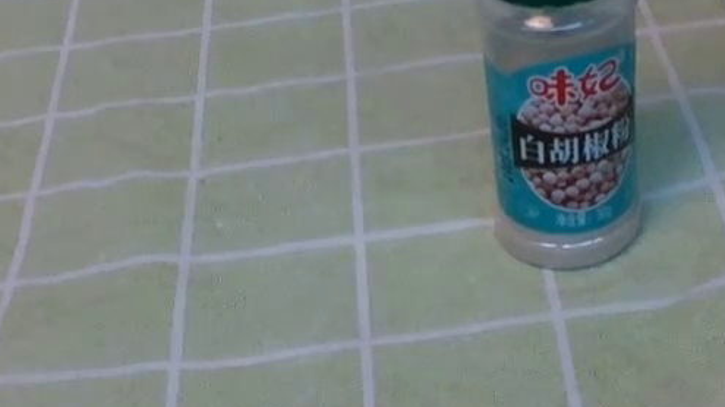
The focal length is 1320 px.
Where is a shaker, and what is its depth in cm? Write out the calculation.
Pixel: (561, 53)
Edge pixels: (482, 51), (635, 53)
Apparent span = √((635 - 482)² + (53 - 51)²) = 153 px
Physical span ≈ 3.5 cm
Depth = focal length · physical span / apparent span = 1320 · 3.5 / 153 = 30.2 cm
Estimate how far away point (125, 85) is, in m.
0.428
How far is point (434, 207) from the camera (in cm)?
36.4
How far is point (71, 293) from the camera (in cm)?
35.5
